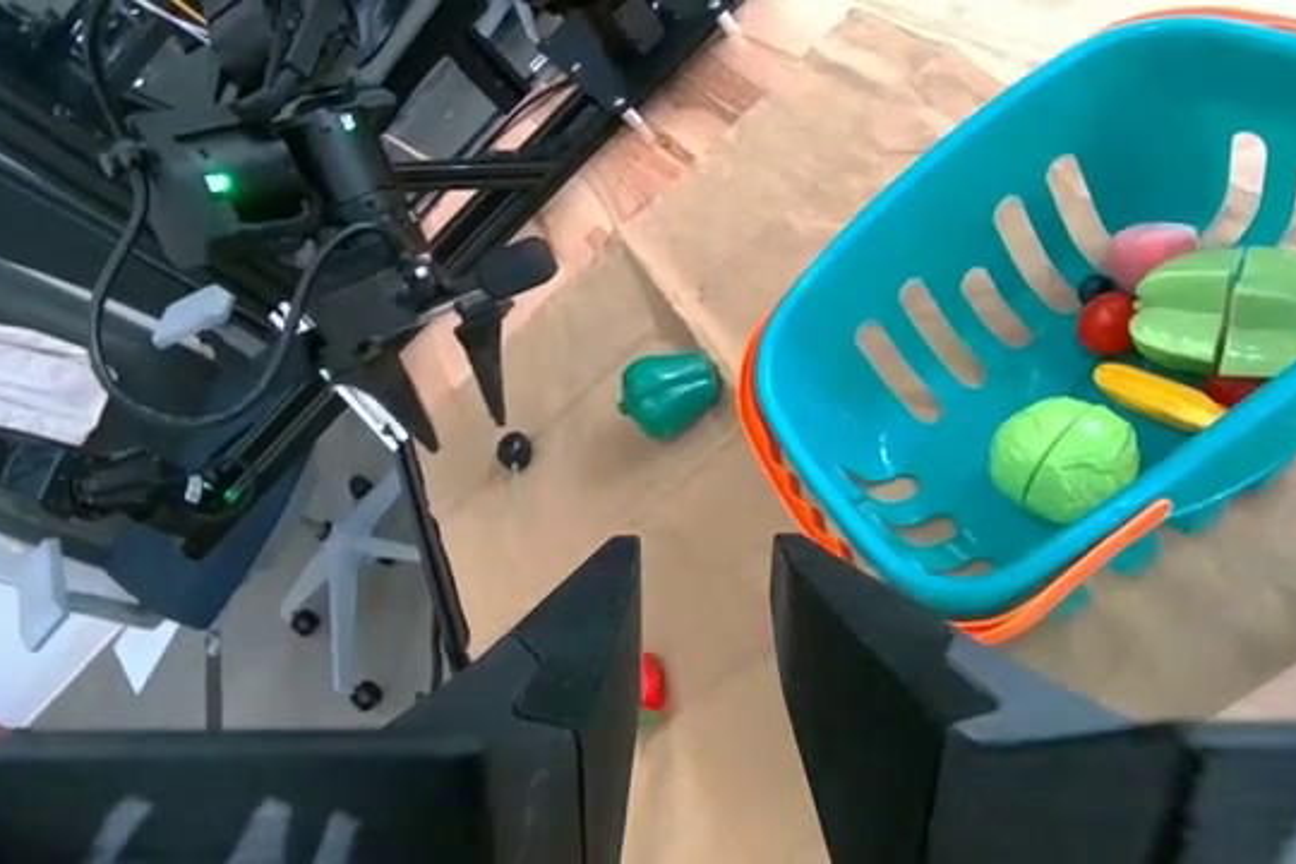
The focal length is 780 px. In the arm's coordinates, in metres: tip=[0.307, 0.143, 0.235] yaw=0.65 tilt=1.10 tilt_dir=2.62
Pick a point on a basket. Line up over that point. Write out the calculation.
Basket: at (1184, 80)
Spot straight below the gripper: (1101, 802)
Error right in the picture ≈ 0.115 m
Error up in the picture ≈ 0.233 m
Picture right, in the arm's axes = (cos(yaw), sin(yaw)) = (cos(0.65), sin(0.65)) = (0.796, 0.605)
Picture up, in the arm's axes = (-sin(yaw), cos(yaw)) = (-0.605, 0.796)
Move = error right * picture right + error up * picture up = 0.115 * (0.796, 0.605) + 0.233 * (-0.605, 0.796) = (-0.049, 0.255) m
New position = tip + move = (0.307, 0.143) + (-0.049, 0.255) = (0.258, 0.398) m
Distance to move = sqrt((-0.049)^2 + 0.255^2) = 0.260 m
Lined up before moving (within 0.02 m)? 0.260 >= 0.02, so no
